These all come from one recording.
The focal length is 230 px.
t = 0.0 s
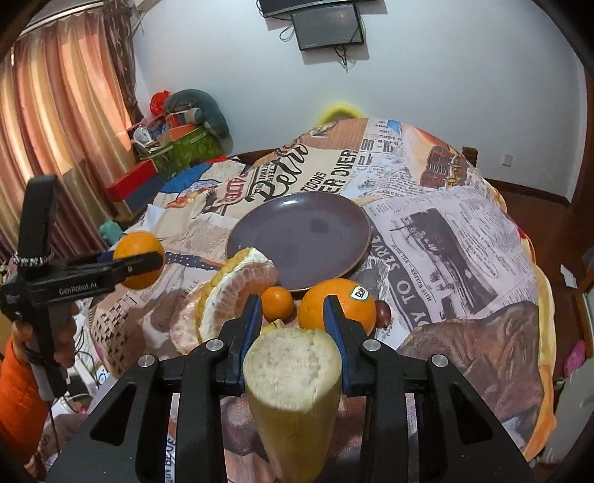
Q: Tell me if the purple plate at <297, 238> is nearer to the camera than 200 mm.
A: no
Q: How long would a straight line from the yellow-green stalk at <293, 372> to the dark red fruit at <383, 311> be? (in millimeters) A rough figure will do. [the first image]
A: about 150 mm
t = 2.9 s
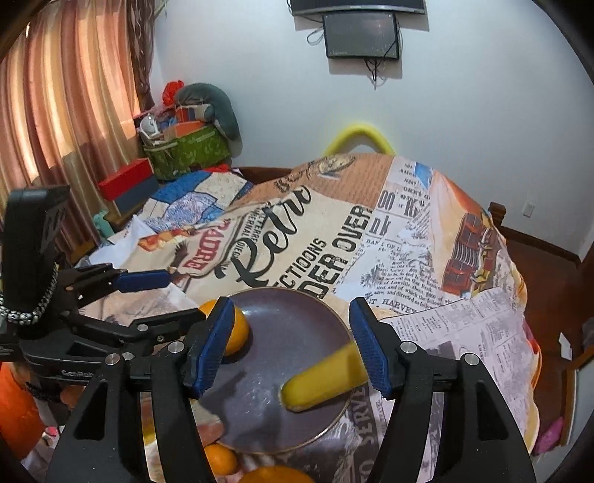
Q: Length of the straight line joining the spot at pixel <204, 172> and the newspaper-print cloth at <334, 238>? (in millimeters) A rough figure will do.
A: about 879 mm
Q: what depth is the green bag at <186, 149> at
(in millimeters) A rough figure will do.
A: about 1302 mm
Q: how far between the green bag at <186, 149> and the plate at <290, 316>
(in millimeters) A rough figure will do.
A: about 1438 mm
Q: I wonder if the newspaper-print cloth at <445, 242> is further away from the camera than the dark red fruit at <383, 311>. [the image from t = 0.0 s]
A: yes
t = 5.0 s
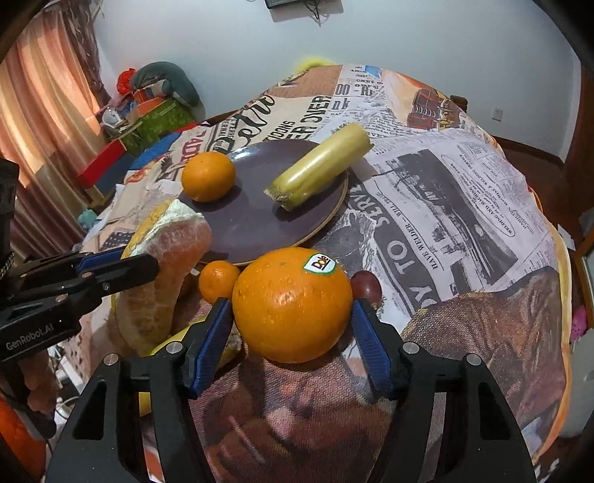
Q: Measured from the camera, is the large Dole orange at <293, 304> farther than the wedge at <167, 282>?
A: no
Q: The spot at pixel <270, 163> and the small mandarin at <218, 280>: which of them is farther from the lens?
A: the spot at pixel <270, 163>
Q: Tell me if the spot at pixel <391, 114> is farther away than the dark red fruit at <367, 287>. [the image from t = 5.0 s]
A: yes
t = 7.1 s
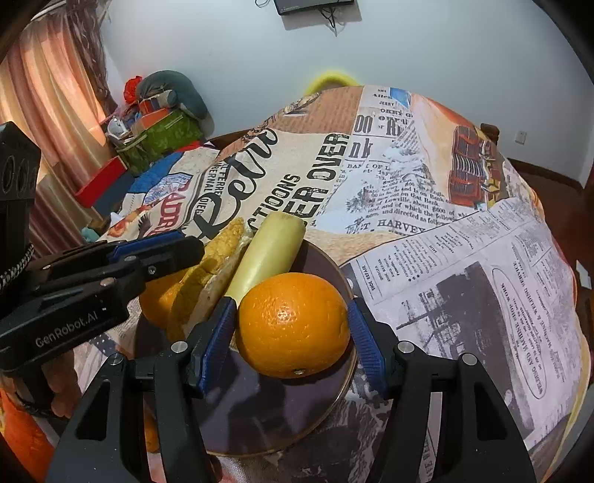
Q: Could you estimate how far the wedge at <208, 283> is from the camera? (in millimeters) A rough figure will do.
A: about 144 mm
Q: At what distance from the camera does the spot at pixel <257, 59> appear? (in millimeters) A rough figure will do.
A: about 1013 mm
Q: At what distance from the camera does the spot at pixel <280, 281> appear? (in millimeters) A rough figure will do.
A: about 118 mm
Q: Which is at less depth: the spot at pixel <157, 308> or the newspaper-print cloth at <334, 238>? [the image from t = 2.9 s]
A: the spot at pixel <157, 308>
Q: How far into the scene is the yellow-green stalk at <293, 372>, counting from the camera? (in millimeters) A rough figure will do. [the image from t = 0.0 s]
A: about 65 mm
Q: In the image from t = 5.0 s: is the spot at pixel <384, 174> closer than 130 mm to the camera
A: no
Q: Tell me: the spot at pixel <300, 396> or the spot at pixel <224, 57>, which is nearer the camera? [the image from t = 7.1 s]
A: the spot at pixel <300, 396>
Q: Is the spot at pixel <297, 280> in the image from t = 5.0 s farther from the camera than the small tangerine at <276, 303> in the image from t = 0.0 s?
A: no
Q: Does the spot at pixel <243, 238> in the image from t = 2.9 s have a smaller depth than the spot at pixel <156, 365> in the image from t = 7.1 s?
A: no
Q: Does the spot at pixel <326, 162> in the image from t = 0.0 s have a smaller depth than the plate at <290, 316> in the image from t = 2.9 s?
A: no
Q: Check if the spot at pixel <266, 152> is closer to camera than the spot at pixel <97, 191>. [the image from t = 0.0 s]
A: yes
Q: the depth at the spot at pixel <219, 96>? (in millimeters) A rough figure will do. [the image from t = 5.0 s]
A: about 1348 mm
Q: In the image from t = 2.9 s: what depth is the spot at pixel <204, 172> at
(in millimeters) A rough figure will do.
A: about 1032 mm
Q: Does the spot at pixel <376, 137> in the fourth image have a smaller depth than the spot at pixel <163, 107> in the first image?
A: yes
